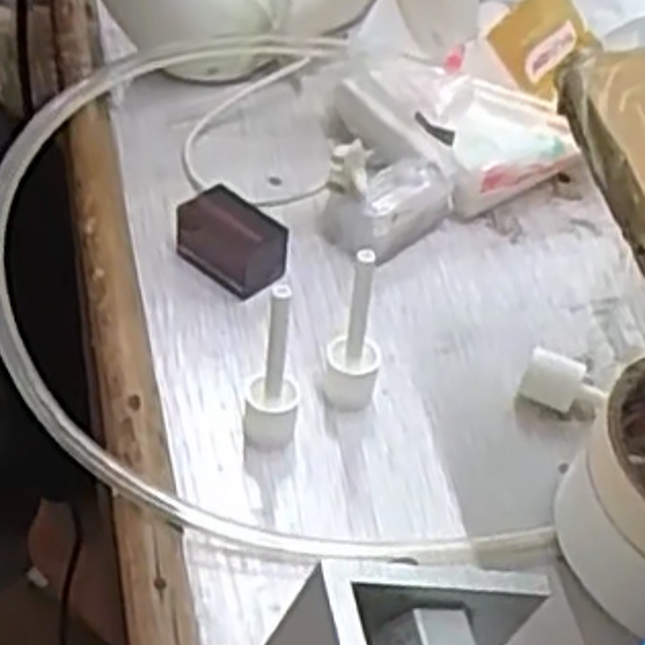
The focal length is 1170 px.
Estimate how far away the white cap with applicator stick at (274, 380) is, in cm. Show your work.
Edges: (288, 285), (259, 451)
True span ≈ 5.5 cm
Span in the image = √((288 − 259)² + (451 − 285)²) = 169 px
Distance = focal length × true span / span in the image = 1170 × 5.5 / 169 = 38.1 cm
